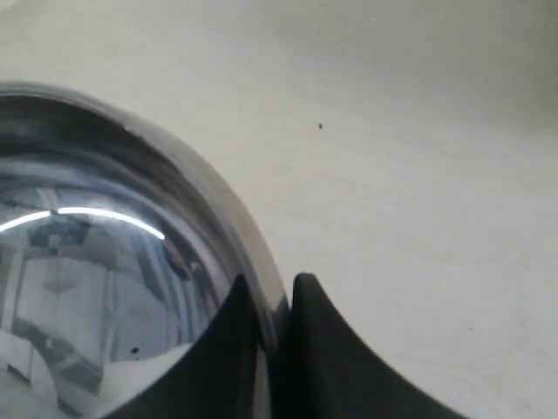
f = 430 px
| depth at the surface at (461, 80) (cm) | 17 |
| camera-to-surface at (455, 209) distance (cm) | 16 |
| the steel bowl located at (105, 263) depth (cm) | 14 |
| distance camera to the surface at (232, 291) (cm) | 10 |
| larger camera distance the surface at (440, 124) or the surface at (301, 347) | surface at (440, 124) |
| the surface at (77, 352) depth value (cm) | 14 |
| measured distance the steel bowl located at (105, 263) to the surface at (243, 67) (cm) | 10 |
